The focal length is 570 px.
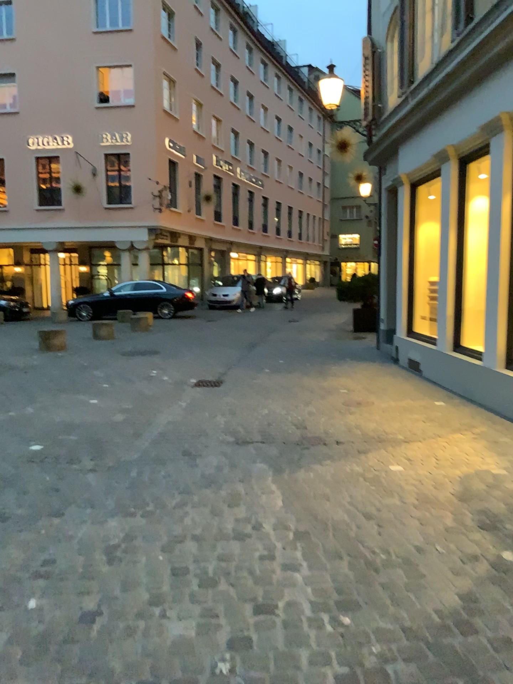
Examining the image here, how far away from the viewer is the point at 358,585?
235 cm

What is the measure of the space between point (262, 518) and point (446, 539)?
94 centimetres

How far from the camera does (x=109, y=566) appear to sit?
8.42 feet

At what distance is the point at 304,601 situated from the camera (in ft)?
7.37

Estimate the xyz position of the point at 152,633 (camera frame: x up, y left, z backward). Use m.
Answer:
(-1.09, 0.38, -2.07)

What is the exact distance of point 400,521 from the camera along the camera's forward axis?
296cm

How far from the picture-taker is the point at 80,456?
13.9 ft

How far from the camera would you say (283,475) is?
370 cm

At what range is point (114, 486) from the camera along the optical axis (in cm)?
362

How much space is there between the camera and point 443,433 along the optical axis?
4.61 meters

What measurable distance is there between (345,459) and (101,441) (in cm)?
200

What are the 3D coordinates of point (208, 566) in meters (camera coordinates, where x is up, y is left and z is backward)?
(-1.04, 0.21, -2.54)

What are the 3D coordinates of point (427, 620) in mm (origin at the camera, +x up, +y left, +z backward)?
(-1060, -639, -2104)

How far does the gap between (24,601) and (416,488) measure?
86.9 inches

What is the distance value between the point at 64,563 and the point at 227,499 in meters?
1.02

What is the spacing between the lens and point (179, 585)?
239 cm
